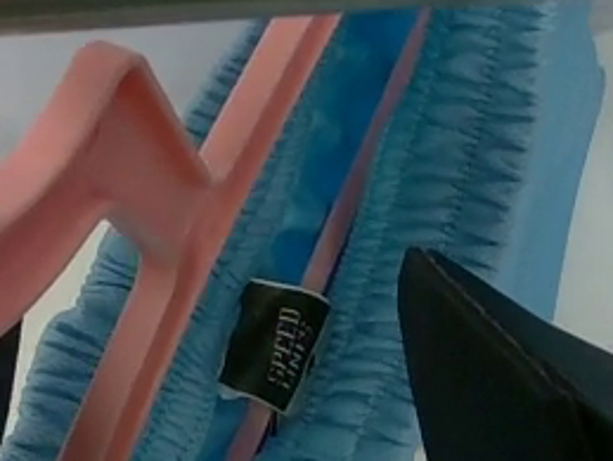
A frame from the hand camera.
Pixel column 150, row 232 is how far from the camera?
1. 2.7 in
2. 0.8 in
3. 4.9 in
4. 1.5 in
3.

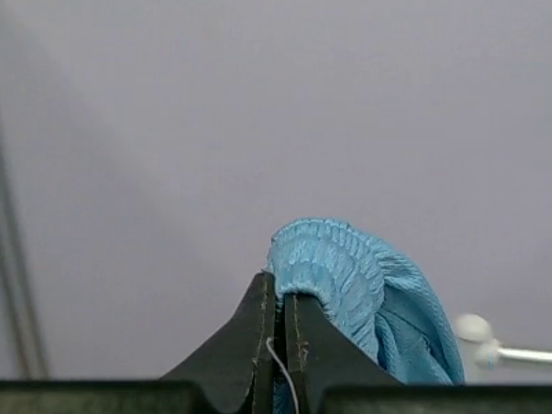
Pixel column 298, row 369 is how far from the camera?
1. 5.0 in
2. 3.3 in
2.

